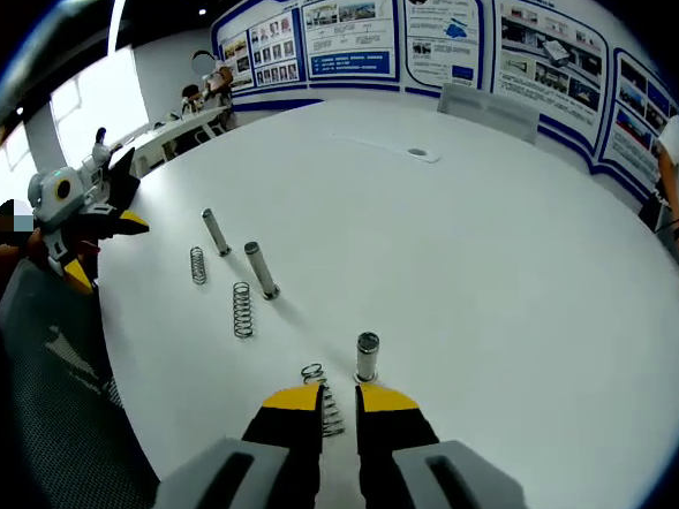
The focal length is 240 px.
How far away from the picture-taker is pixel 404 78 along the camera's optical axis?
173.8cm

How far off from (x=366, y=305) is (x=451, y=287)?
0.083 metres

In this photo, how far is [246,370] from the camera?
16.2 centimetres

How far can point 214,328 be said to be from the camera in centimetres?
18.9

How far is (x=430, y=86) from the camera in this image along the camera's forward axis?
1646 millimetres

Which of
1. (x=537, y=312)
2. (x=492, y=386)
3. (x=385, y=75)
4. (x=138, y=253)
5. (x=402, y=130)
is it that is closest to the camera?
(x=492, y=386)

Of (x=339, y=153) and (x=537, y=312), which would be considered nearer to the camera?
(x=537, y=312)

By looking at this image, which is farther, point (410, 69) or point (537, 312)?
point (410, 69)

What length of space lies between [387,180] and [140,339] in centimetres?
38.8

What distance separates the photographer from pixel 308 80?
7.679 feet

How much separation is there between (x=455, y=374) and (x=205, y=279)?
0.252m

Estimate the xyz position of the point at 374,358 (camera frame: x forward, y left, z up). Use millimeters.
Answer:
(125, -19, -57)

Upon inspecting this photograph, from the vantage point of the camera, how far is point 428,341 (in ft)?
0.563

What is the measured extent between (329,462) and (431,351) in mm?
110

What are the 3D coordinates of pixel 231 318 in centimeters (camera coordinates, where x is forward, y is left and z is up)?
(19.7, 9.7, -5.6)

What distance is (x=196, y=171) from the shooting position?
0.481m

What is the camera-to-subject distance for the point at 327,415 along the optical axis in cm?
13.6

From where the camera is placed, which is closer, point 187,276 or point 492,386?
point 492,386

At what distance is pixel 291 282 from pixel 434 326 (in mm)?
132

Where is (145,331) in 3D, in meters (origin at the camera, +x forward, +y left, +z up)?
(0.185, 0.202, -0.076)

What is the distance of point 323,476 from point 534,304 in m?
0.239

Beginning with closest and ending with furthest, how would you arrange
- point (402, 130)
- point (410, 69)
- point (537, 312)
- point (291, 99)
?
point (537, 312), point (402, 130), point (410, 69), point (291, 99)

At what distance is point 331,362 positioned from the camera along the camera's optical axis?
0.544 ft
